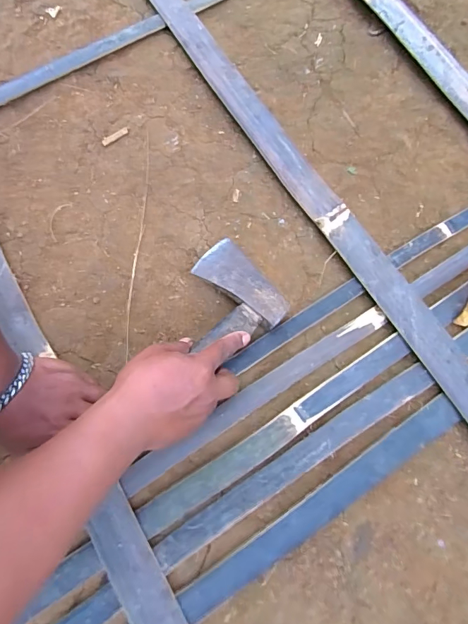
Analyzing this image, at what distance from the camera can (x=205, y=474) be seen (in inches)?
18.91

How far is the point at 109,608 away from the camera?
45.9cm

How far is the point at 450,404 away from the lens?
499mm

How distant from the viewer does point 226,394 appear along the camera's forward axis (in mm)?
432

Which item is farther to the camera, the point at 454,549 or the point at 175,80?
the point at 175,80

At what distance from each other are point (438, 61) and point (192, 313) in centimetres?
51.4

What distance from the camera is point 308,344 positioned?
51.6 cm

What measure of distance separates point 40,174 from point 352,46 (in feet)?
1.698

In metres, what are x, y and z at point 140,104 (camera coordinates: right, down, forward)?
(-0.141, -0.315, 0.550)

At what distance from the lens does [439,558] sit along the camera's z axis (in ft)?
1.630

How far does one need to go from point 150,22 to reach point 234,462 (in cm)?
63.0

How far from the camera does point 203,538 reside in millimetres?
469

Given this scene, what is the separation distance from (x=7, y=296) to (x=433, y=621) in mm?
586

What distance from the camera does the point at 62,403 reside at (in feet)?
1.390

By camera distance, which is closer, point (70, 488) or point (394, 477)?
point (70, 488)

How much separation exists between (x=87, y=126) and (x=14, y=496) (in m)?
0.476

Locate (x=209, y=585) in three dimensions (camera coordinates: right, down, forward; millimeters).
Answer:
(-27, 267, 466)

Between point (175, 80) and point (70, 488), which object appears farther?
point (175, 80)

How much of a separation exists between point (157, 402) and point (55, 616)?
262 millimetres

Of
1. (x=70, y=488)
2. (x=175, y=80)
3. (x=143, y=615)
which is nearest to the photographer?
(x=70, y=488)

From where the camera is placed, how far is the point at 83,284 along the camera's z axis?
521mm

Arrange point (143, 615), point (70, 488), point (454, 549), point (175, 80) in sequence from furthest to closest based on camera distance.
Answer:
point (175, 80) → point (454, 549) → point (143, 615) → point (70, 488)

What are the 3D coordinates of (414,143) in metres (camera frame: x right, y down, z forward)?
(0.264, -0.253, 0.564)
